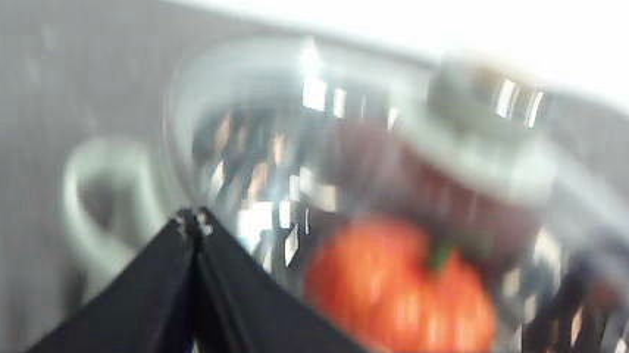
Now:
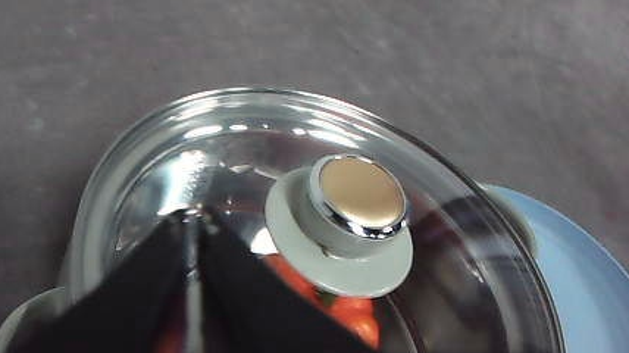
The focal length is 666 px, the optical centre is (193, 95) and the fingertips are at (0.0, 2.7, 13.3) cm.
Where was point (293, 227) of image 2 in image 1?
[424, 115]
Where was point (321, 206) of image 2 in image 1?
[461, 86]
